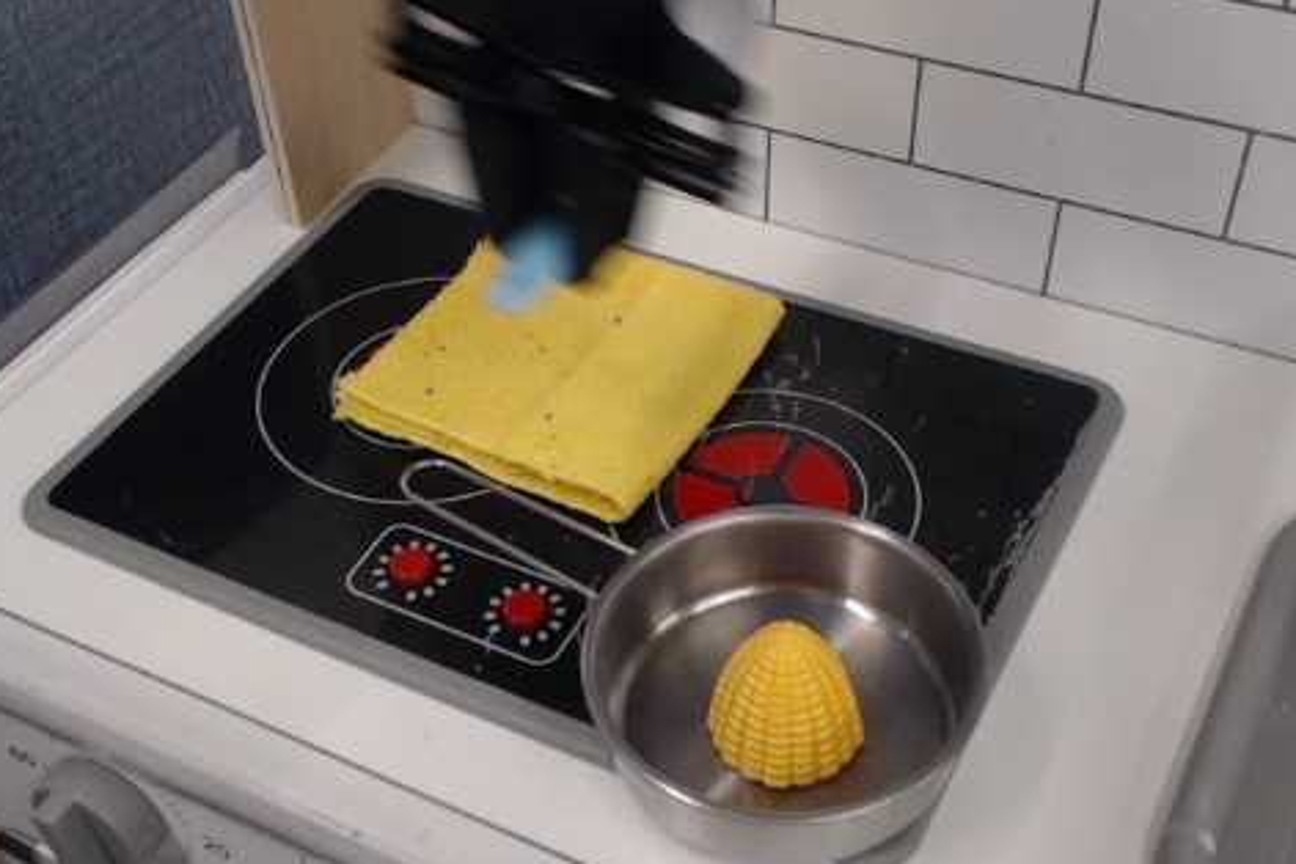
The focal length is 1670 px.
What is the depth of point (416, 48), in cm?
42.5
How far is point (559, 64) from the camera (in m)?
0.394
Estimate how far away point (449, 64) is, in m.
0.422
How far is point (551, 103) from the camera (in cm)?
41.4
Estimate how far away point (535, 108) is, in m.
0.418
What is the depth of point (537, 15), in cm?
38.8
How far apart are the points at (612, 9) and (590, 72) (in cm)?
1.6
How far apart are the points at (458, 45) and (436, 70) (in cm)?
0.9
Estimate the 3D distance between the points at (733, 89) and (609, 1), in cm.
3.5
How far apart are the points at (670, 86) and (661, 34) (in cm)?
2.1
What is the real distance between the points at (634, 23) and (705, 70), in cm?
2.4
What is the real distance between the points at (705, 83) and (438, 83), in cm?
7.7
